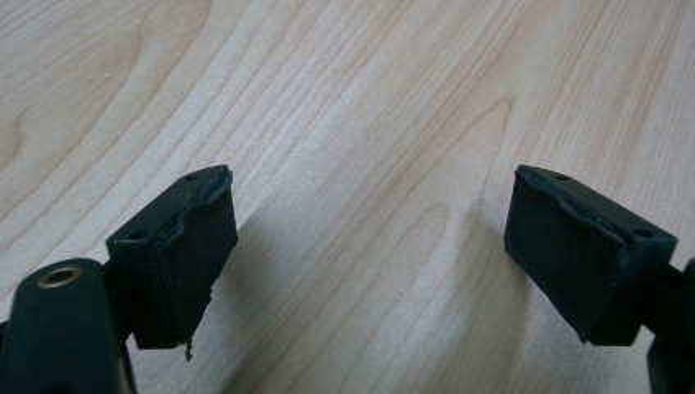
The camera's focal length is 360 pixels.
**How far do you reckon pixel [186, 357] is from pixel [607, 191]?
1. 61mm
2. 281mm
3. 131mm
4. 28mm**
3

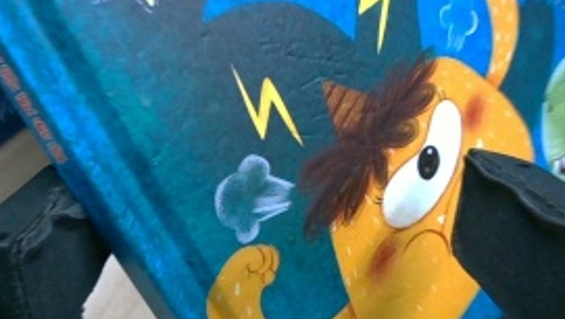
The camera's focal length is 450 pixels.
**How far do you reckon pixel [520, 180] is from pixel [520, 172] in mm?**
5mm

